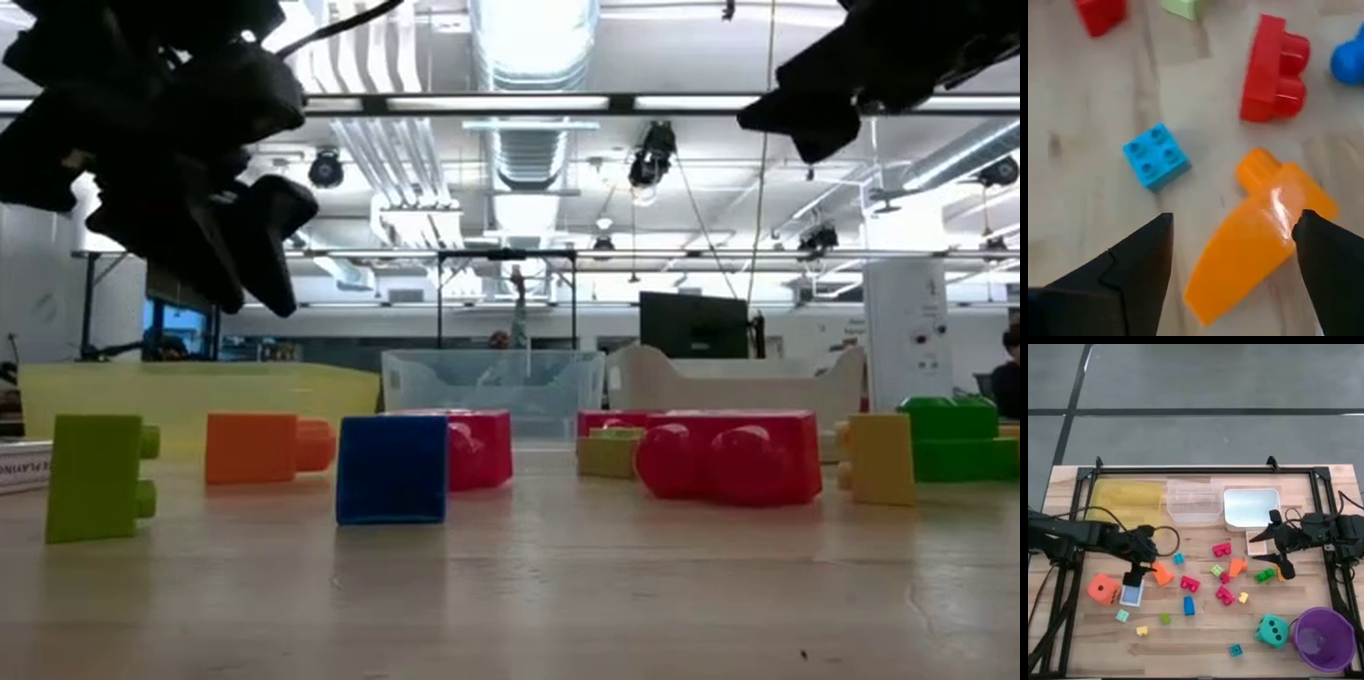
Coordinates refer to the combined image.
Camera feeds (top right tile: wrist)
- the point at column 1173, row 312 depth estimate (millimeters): 184
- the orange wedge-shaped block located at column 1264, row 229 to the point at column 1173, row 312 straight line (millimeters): 79
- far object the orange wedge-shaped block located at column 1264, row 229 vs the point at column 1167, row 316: point at column 1167, row 316
